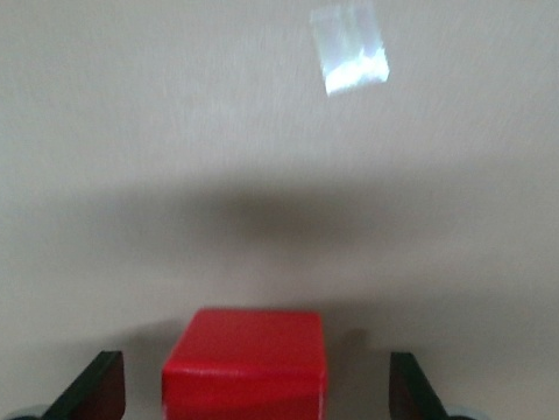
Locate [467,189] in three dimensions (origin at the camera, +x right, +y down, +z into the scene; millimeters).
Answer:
(73, -8, 174)

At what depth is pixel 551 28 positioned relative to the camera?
16.5cm

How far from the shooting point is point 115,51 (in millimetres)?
170

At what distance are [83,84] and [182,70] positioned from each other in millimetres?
39

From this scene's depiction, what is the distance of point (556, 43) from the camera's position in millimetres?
166

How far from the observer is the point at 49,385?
0.189 m

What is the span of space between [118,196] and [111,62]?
0.169ft

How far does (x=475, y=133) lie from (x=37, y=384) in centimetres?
20.3

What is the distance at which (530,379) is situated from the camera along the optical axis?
183 mm

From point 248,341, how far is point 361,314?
52mm

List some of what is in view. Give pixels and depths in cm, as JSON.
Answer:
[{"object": "red block", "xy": [245, 385], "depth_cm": 13.4}]

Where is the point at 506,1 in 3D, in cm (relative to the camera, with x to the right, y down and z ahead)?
(8.5, -7.8, 16.4)

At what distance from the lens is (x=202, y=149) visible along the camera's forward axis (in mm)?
174

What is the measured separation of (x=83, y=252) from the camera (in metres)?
0.181

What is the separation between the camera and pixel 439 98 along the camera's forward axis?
0.556ft
